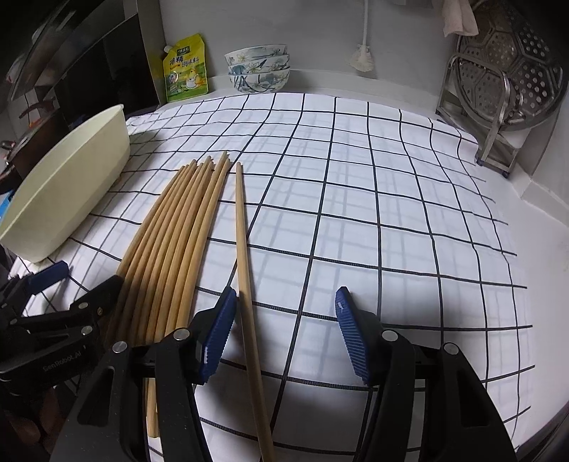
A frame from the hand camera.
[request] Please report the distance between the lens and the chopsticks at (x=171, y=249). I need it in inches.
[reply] Approximately 5.7 in.
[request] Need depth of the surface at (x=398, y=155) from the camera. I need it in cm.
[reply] Approximately 21.4 cm.
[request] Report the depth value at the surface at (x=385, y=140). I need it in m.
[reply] Approximately 0.235 m.
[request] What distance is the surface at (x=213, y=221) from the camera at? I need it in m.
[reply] Approximately 0.166 m.
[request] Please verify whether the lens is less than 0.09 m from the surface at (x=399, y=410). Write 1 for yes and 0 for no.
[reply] 1
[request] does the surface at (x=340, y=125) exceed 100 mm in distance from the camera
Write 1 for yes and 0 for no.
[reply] 1
